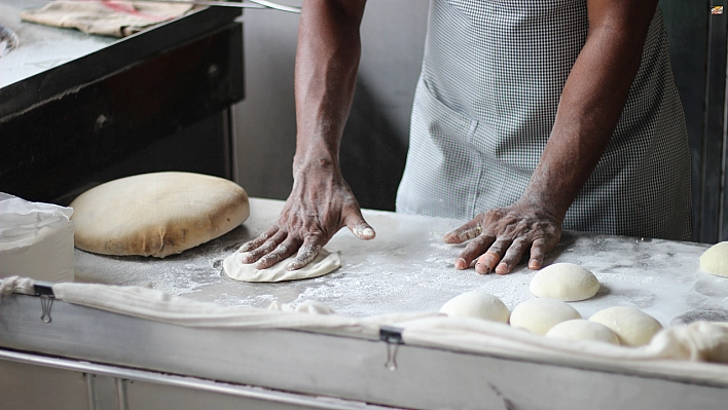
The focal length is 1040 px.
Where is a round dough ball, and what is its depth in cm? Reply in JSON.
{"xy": [156, 214], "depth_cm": 171.5}
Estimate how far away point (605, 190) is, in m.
1.843
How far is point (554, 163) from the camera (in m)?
1.683
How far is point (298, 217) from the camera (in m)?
1.707
